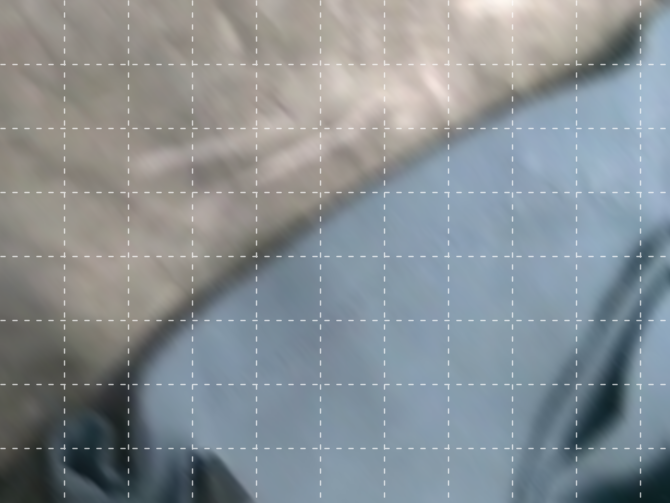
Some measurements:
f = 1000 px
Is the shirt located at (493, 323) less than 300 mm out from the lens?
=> Yep
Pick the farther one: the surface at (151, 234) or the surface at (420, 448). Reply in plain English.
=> Of the surface at (151, 234) and the surface at (420, 448), the more distant from the viewpoint is the surface at (420, 448).
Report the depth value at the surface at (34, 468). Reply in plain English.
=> Measured from the camera, the surface at (34, 468) is 127 mm away.
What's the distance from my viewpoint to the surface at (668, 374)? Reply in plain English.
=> From the viewpoint of this photo, the surface at (668, 374) is 193 mm away.
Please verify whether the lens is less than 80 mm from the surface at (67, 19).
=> Nope
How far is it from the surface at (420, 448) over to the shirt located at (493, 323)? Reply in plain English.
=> The estimated distance from the shirt located at (493, 323) to the surface at (420, 448) is 25 mm.
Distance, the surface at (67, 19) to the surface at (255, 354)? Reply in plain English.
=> From the surface at (67, 19) to the surface at (255, 354) it is 58 mm.
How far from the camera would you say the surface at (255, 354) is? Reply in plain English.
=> The camera's distance to the surface at (255, 354) comes out to 155 mm.
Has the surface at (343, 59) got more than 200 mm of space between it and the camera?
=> Nope
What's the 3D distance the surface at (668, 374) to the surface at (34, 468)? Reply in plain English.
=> From the surface at (668, 374) to the surface at (34, 468) it is 120 mm.
